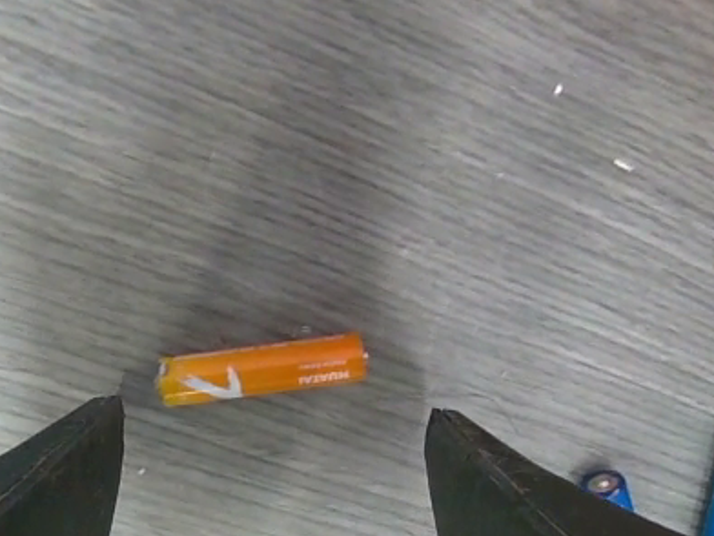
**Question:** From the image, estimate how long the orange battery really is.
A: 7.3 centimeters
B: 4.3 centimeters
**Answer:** B: 4.3 centimeters

